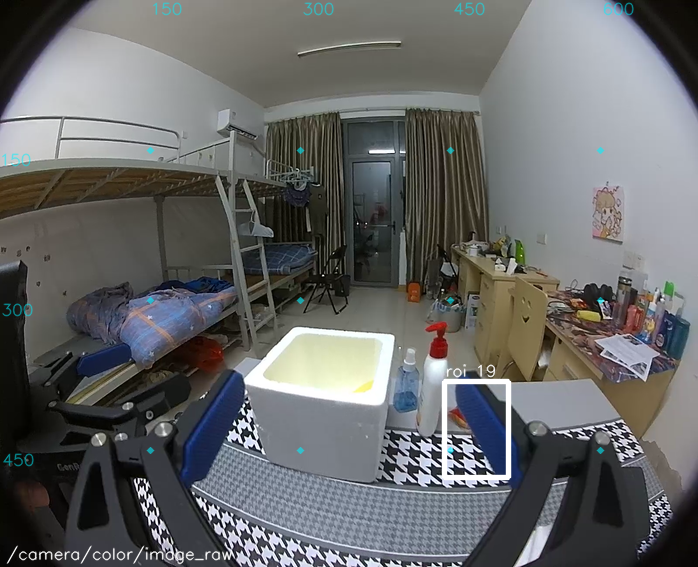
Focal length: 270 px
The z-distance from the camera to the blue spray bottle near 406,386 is 0.46 m.
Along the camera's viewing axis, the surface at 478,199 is 3.28 m out.
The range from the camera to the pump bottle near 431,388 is 0.37 m.
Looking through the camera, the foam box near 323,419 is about 0.29 m away.
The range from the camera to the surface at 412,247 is 3.69 m.
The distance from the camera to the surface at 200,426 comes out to 0.07 m.
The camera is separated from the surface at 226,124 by 2.58 m.
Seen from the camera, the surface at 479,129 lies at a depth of 3.03 m.
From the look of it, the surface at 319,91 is 3.14 m from the camera.
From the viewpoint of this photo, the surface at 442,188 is 3.39 m away.
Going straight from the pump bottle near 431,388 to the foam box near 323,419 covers 0.18 m.
